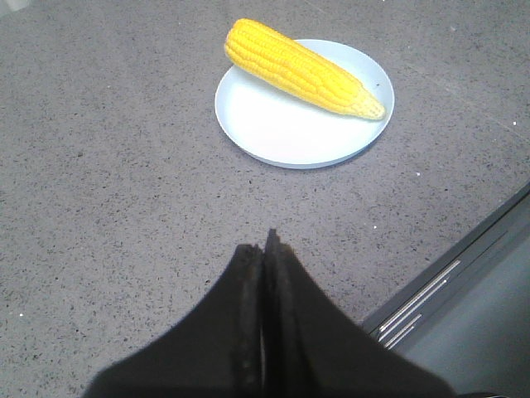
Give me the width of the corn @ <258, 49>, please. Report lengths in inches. Maybe 1.8 inches.
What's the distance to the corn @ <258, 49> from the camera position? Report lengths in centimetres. 41.3 centimetres from the camera.
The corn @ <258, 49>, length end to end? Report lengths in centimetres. About 18.0 centimetres, I think.
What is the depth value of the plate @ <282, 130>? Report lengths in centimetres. Depth: 41.5 centimetres.
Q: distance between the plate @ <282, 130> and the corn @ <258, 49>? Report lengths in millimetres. Approximately 85 millimetres.
